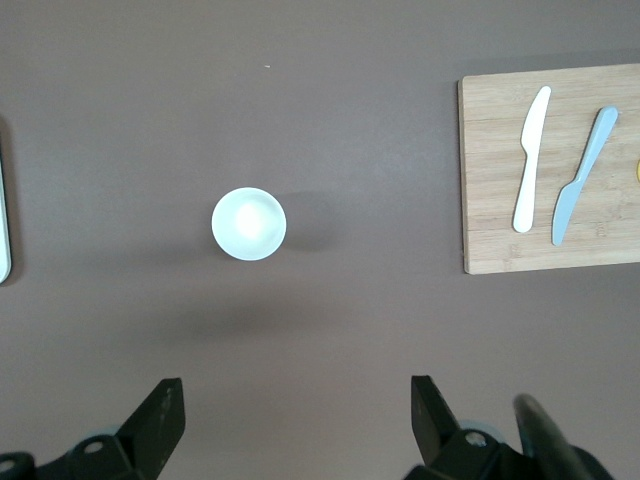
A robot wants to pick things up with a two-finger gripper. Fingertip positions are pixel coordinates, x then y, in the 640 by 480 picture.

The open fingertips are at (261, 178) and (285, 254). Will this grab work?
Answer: Yes

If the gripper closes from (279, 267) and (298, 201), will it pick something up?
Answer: No

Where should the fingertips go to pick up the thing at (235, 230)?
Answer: [[241, 184], [270, 257]]

